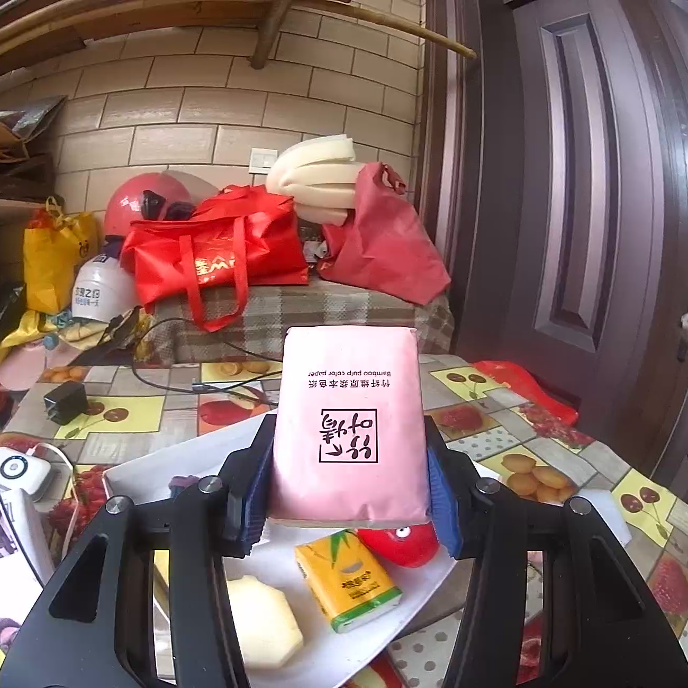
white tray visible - Yes.
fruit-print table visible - Yes.
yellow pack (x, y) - <349, 580>
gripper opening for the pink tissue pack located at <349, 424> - 5 cm.
